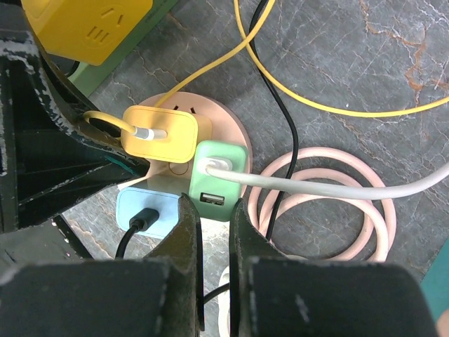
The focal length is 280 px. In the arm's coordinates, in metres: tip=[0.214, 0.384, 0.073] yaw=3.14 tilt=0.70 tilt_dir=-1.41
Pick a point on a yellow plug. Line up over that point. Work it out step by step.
Yellow plug: at (186, 129)
Where the gripper would land: (233, 179)
Gap right in the image: about -0.017 m
Gap up in the image: about 0.042 m
Image right, in the arm's axes = (cos(yaw), sin(yaw)) = (cos(3.14), sin(3.14)) = (-1.000, 0.002)
Image up, in the arm's axes = (-sin(yaw), cos(yaw)) = (-0.002, -1.000)
Move = gap right * image right + gap up * image up = -0.017 * (-1.000, 0.002) + 0.042 * (-0.002, -1.000) = (0.017, -0.042) m
New position = tip + move = (0.214, 0.384) + (0.017, -0.042) = (0.231, 0.342) m
Length of the move = sqrt(0.017^2 + (-0.042)^2) = 0.045 m
Lined up to begin with (within 0.02 m)? 0.045 >= 0.02, so no
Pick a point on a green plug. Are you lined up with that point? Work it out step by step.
Green plug: at (214, 196)
Where the gripper would land: (233, 179)
Gap right in the image: about -0.001 m
Gap up in the image: about 0.009 m, ignoring height (the point only appears below the landing spot because of the viewpoint)
Image right, in the arm's axes = (cos(yaw), sin(yaw)) = (cos(3.14), sin(3.14)) = (-1.000, 0.002)
Image up, in the arm's axes = (-sin(yaw), cos(yaw)) = (-0.002, -1.000)
Move = gap right * image right + gap up * image up = -0.001 * (-1.000, 0.002) + 0.009 * (-0.002, -1.000) = (0.001, -0.009) m
New position = tip + move = (0.214, 0.384) + (0.001, -0.009) = (0.215, 0.375) m
Length of the move = sqrt(0.001^2 + (-0.009)^2) = 0.009 m
Lined up (within 0.02 m)? 0.009 < 0.02, so yes
